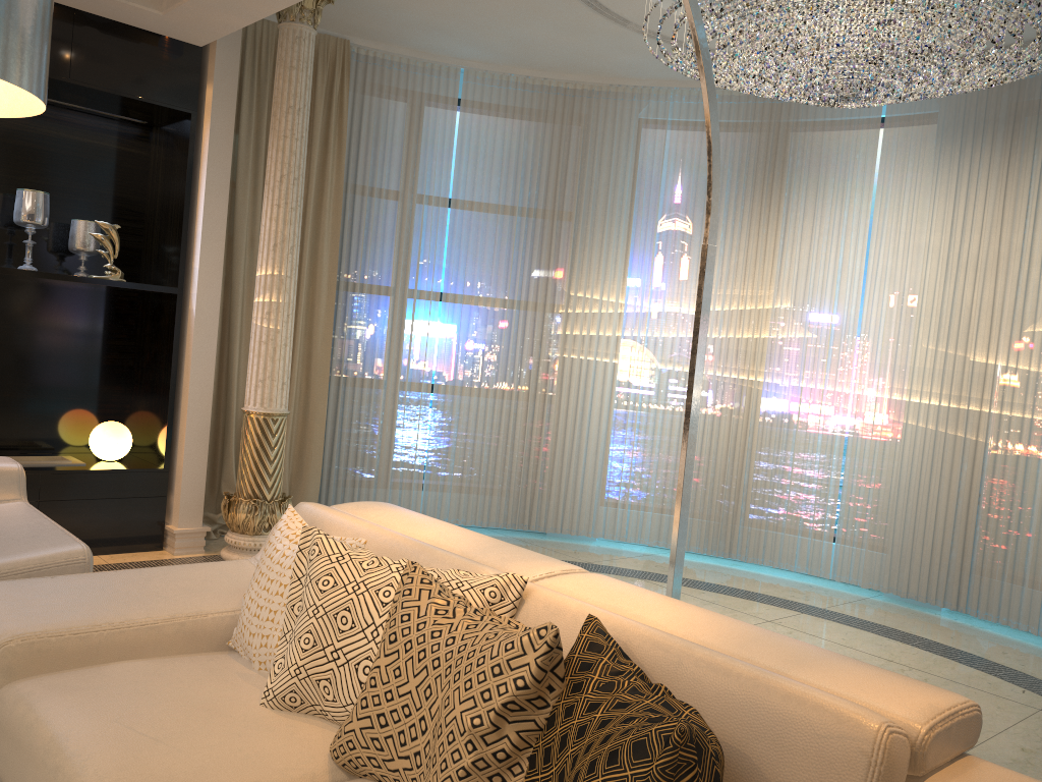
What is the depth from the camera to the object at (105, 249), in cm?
461.5
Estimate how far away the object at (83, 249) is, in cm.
476.9
